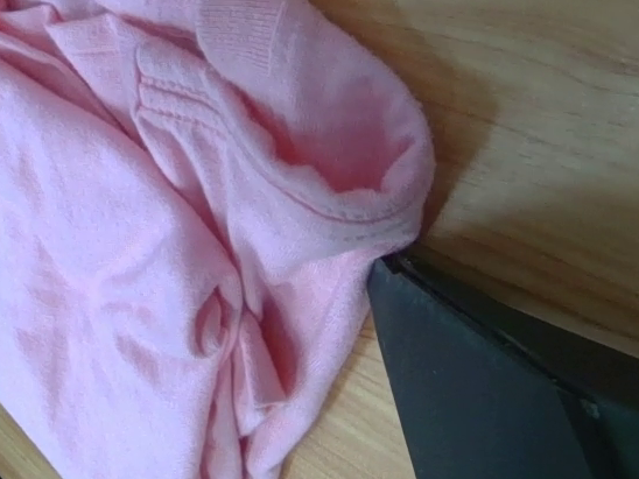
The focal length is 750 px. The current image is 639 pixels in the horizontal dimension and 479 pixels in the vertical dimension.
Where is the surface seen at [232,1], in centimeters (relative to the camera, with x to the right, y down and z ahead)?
(-1.6, -4.4, 13.7)

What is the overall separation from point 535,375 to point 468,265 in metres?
0.056

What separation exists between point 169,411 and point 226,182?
0.086 metres

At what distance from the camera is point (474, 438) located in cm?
11.1

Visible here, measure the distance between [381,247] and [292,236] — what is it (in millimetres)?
17

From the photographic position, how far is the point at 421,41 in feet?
0.419

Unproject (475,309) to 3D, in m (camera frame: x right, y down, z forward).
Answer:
(0.021, 0.010, 0.114)

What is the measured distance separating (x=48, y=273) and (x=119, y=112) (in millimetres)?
82

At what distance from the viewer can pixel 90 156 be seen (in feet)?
0.590

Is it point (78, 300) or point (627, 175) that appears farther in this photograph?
point (78, 300)

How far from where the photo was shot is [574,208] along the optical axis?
12.7 cm

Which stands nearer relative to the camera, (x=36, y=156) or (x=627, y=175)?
(x=627, y=175)

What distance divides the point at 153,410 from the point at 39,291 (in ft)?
0.197

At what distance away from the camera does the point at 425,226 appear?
149 mm

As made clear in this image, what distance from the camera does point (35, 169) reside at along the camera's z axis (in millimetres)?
195

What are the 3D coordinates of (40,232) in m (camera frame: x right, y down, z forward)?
(-0.084, -0.002, 0.216)

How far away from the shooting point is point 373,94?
0.442 ft

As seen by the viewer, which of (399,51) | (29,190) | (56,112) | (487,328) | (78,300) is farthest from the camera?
(78,300)

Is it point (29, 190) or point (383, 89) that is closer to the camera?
point (383, 89)

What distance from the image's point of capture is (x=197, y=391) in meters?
0.200

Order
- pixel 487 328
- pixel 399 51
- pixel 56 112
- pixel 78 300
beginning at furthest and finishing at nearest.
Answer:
pixel 78 300 → pixel 56 112 → pixel 399 51 → pixel 487 328

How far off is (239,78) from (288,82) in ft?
0.038

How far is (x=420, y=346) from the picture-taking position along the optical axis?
131mm
